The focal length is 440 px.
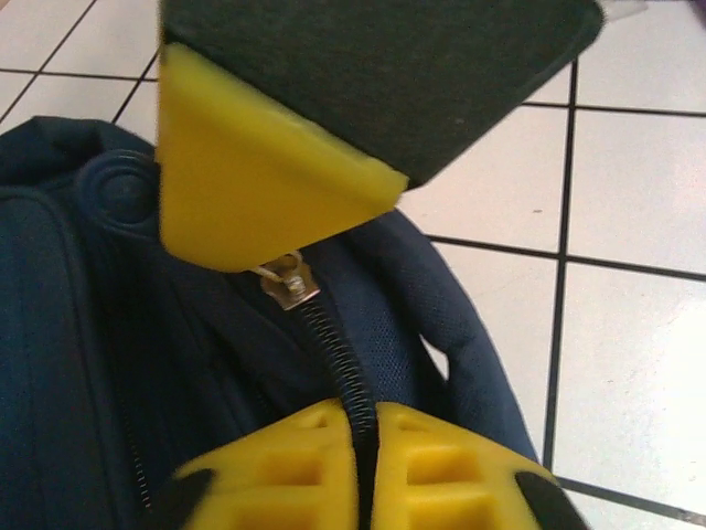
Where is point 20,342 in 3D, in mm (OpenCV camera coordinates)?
(-101, 23, 132)

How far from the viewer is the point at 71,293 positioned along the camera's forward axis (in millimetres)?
136

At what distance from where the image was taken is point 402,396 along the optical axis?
0.104 m

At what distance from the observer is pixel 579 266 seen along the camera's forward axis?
0.678 feet

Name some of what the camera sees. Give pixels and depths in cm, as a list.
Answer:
- zipper slider (291, 286): 9.0 cm

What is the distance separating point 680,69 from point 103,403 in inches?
12.94

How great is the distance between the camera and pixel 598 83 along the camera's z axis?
0.837ft

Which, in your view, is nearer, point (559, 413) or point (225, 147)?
point (225, 147)

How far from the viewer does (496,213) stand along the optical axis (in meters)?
0.227

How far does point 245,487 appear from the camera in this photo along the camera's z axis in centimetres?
6.1

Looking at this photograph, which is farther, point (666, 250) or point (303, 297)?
point (666, 250)

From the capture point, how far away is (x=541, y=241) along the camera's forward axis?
0.216 metres

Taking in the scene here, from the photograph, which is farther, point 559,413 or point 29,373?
point 559,413

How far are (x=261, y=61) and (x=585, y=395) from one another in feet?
0.618

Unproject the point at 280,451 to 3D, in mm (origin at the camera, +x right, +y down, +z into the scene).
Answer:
(-11, 30, 71)

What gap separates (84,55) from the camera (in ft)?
1.156

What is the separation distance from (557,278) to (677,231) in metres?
0.063

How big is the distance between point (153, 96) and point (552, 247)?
0.286m
